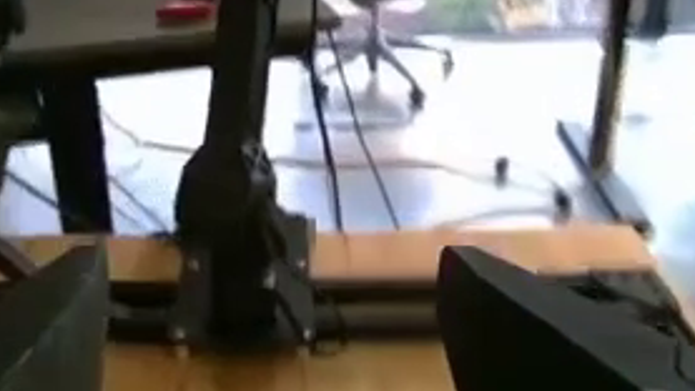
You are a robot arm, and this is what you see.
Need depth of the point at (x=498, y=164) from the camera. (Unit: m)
2.869 metres

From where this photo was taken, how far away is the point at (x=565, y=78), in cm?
352.2 centimetres

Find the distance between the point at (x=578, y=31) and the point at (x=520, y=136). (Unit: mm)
1072 millimetres

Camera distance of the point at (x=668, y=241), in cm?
246.4 centimetres

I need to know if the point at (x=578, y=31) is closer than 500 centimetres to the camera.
Yes

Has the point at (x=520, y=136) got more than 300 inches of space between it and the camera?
No

